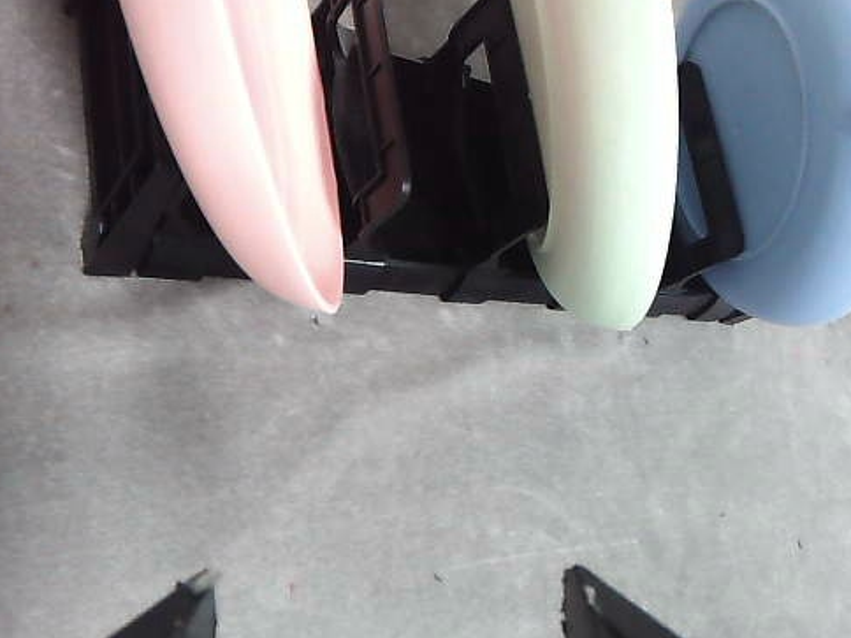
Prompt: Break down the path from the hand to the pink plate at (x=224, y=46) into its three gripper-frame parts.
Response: 4 cm left, 8 cm up and 8 cm forward to reach the pink plate.

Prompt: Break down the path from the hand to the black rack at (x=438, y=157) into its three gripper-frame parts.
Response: 2 cm right, 5 cm up and 28 cm forward to reach the black rack at (x=438, y=157).

